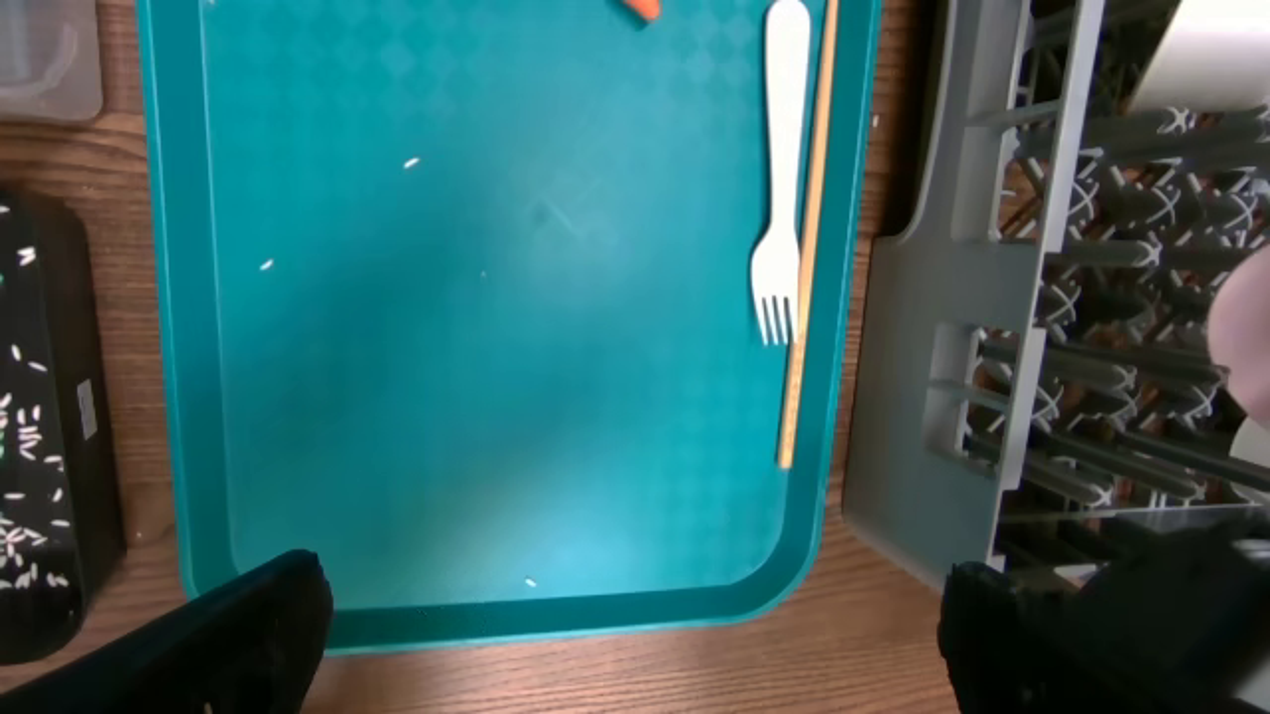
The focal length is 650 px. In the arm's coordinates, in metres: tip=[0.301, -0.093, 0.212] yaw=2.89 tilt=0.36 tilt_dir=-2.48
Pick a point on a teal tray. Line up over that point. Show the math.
Teal tray: at (473, 373)
Going straight down, the gripper lands at: (529, 352)
Offset right in the picture ≈ -0.026 m
Offset up in the picture ≈ -0.010 m
Picture right, in the arm's axes = (cos(yaw), sin(yaw)) = (cos(2.89), sin(2.89)) = (-0.969, 0.249)
Picture up, in the arm's axes = (-sin(yaw), cos(yaw)) = (-0.249, -0.969)
Move = offset right * picture right + offset up * picture up = -0.026 * (-0.969, 0.249) + (-0.010) * (-0.249, -0.969) = (0.028, 0.003) m
New position = tip + move = (0.301, -0.093) + (0.028, 0.003) = (0.329, -0.090) m
Length of the move = sqrt(0.028^2 + 0.003^2) = 0.028 m
Already lined up (within 0.02 m)? 0.028 >= 0.02, so no
